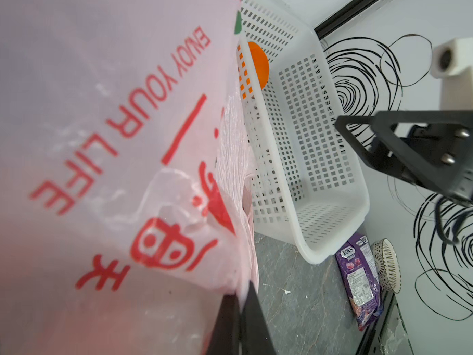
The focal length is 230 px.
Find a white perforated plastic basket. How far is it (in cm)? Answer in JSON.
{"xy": [310, 193], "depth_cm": 46.2}
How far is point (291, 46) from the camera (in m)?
0.451
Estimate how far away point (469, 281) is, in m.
0.561
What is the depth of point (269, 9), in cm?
35.5
